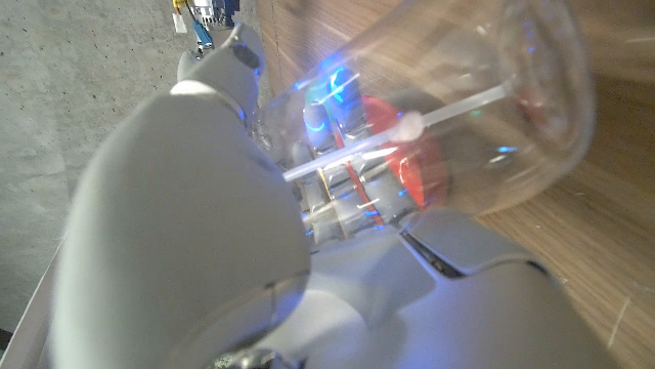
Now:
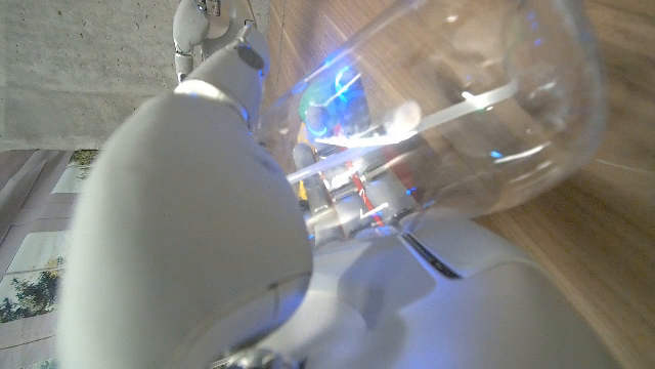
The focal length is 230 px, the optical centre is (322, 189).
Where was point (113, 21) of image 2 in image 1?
[135, 89]
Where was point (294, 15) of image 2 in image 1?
[285, 31]
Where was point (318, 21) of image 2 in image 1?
[308, 26]
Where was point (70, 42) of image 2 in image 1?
[106, 119]
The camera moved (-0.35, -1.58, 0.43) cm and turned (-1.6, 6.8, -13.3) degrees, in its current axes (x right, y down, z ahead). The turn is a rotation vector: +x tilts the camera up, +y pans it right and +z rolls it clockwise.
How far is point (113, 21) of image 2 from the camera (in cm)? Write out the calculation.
Match in image 1: (135, 89)
Lens distortion: small, but non-square pixels can throw off triangulation
Estimated depth ≈ 70.5 cm
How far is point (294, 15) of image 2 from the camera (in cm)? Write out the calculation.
Match in image 1: (285, 31)
Lens distortion: small, but non-square pixels can throw off triangulation
Estimated depth ≈ 55.8 cm
